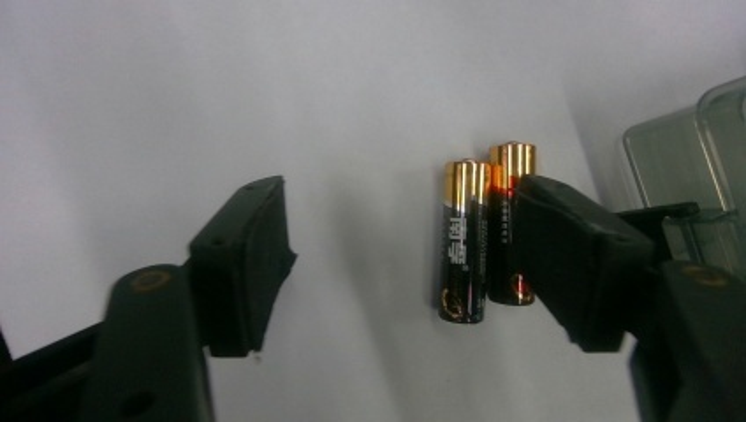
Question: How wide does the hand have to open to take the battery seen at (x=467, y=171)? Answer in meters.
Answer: 0.013 meters

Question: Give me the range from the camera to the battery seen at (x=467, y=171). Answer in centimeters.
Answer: 11.6 centimeters

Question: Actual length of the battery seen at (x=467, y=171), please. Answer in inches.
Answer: 1.9 inches

